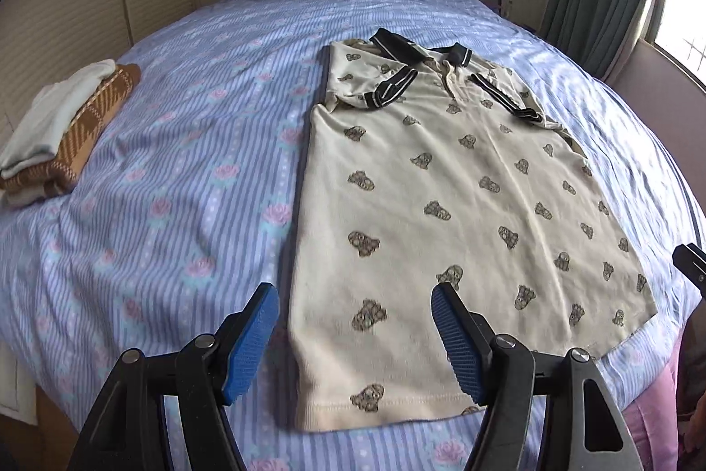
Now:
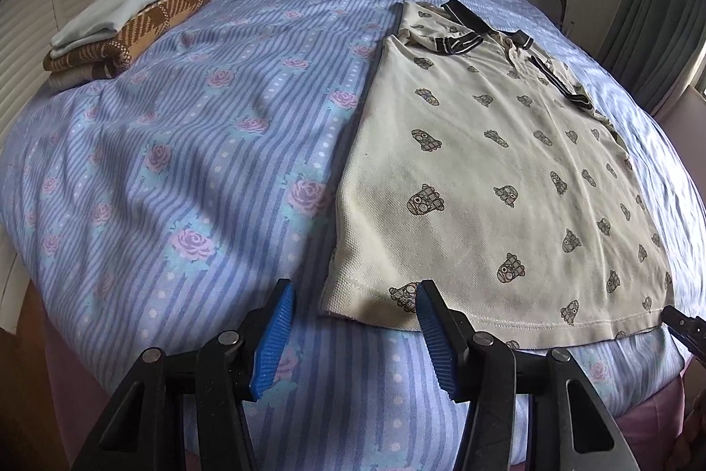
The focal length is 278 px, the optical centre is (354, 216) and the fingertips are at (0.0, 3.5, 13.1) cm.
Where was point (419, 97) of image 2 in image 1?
[353, 185]
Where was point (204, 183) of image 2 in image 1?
[177, 335]
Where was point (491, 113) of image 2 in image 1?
[431, 176]
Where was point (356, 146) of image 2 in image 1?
[296, 278]
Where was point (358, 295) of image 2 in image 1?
[324, 413]
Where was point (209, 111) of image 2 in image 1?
[160, 250]
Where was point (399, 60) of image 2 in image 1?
[328, 142]
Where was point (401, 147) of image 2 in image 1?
[339, 261]
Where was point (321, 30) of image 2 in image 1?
[246, 116]
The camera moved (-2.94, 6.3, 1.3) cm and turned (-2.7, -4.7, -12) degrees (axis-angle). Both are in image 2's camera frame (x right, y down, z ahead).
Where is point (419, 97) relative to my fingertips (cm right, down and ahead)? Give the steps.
Same point in image 1: (353, 185)
Lens distortion: too large to triangulate
Depth ≈ 20.3 cm
Right of the camera ≈ 5.2 cm
Down from the camera ≈ -9.5 cm
From the fingertips = (right, down, depth) − fingertips = (5.2, -9.5, 20.3) − (0.0, 3.5, 13.1) = (5.2, -13.0, 7.2) cm
Would closing now pinch that exact spot? no
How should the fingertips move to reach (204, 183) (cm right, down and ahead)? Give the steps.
Same point in image 1: (177, 335)
Lens distortion: too large to triangulate
Depth ≈ 13.6 cm
Right of the camera ≈ -8.3 cm
Down from the camera ≈ -1.8 cm
From the fingertips = (right, down, depth) − fingertips = (-8.3, -1.8, 13.6) − (0.0, 3.5, 13.1) = (-8.3, -5.3, 0.5) cm
Would closing now pinch that exact spot? no
